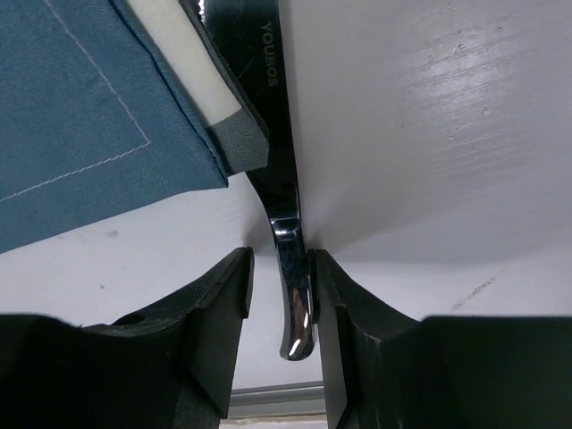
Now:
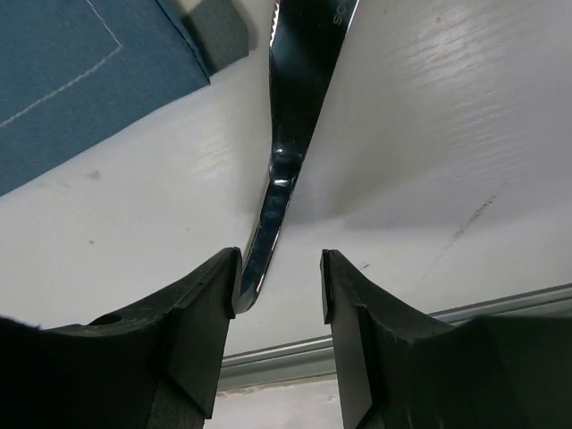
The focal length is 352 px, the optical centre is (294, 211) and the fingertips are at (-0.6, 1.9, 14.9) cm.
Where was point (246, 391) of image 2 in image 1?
[238, 422]
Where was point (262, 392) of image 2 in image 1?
[255, 425]
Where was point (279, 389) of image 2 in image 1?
[272, 424]
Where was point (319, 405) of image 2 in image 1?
out of view
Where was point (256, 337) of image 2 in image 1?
[254, 377]
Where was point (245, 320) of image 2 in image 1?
[245, 362]
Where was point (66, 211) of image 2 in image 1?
[81, 260]
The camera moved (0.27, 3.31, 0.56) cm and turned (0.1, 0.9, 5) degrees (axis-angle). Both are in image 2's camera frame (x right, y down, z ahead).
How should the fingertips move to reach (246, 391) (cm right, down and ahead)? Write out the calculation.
Match in image 1: (238, 422)
Lens distortion: small
Corrected for the turn = (238, 422) rotated by (-0.1, -0.9, -5) degrees = (251, 428)
Disparity in y = 428 - 391 = 37 px
Pixels from centre = 428 - 211 = 217 px
Depth = (focal length × move down - pixels from centre × move ahead) / disparity = (352 × 3.31 - 217 × 0.56) / 37 = (1165.12 - 121.52) / 37 = 1043.6 / 37 = 28.2 cm
Right of the camera = (x - centre x) × depth / focal length = (246 - 294) × 28.2 / 352 = -3.8 cm
Down from the camera = (y - centre y) × depth / focal length = (391 - 211) × 28.2 / 352 = 14.4 cm
Offset = (right, down, depth) - fingertips = (-3.8, 14.4, 28.2) - (-0.6, 1.9, 14.9) = (-3.2, 12.5, 13.3) cm
Would closing now pinch that exact spot? no
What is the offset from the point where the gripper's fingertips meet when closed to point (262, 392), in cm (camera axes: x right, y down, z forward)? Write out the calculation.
Match in image 1: (255, 425)
Lens distortion: small
Corrected for the turn = (255, 425) rotated by (-0.1, -0.9, -5) degrees = (268, 429)
Disparity in y = 429 - 392 = 37 px
Pixels from centre = 429 - 211 = 218 px
Depth = (focal length × move down - pixels from centre × move ahead) / disparity = (352 × 3.31 - 218 × 0.56) / 37 = (1165.12 - 122.08) / 37 = 1043.04 / 37 = 28.2 cm
Right of the camera = (x - centre x) × depth / focal length = (262 - 294) × 28.2 / 352 = -2.6 cm
Down from the camera = (y - centre y) × depth / focal length = (392 - 211) × 28.2 / 352 = 14.5 cm
Offset = (right, down, depth) - fingertips = (-2.6, 14.5, 28.2) - (-0.6, 1.9, 14.9) = (-2.0, 12.6, 13.3) cm
Would closing now pinch that exact spot? no
